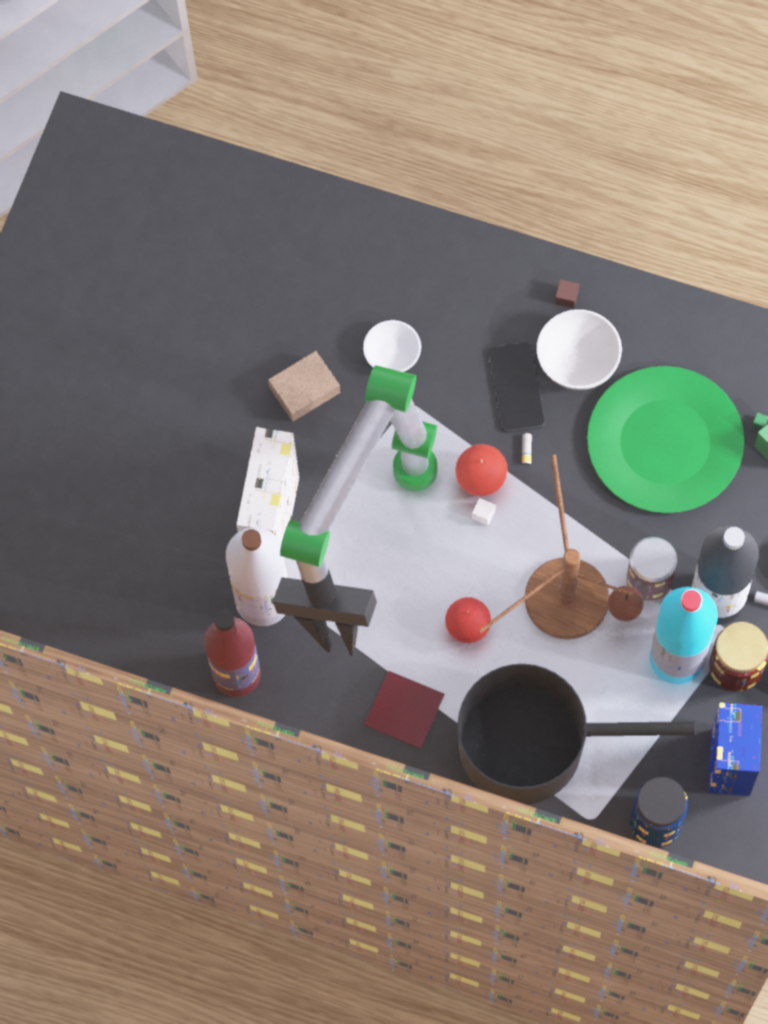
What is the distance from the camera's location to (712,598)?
482.1cm

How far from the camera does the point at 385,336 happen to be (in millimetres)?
5105

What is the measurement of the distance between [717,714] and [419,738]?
0.474 meters

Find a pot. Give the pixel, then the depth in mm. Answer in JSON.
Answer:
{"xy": [533, 732], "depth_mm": 4883}

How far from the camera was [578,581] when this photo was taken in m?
4.952

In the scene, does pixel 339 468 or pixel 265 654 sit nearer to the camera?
pixel 339 468

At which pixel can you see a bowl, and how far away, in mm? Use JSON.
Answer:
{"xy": [392, 345], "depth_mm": 5102}

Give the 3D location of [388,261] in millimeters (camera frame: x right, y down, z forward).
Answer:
(7, -417, 5156)

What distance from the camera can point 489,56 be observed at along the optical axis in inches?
247.13

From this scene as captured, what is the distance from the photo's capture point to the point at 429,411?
5068mm

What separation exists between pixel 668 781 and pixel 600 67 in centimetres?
203.6

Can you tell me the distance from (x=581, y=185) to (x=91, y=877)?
168.5 centimetres

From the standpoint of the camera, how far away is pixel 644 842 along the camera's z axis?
4.804 meters

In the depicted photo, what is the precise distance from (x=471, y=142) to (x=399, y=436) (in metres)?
1.569

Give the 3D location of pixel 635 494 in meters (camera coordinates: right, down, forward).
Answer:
(0.406, -0.028, 4.999)

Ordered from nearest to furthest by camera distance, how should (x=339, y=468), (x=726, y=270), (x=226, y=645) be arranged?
(x=339, y=468)
(x=226, y=645)
(x=726, y=270)

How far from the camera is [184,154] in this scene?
522.7cm

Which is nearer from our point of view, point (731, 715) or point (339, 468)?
point (339, 468)

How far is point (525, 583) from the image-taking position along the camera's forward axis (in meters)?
4.968
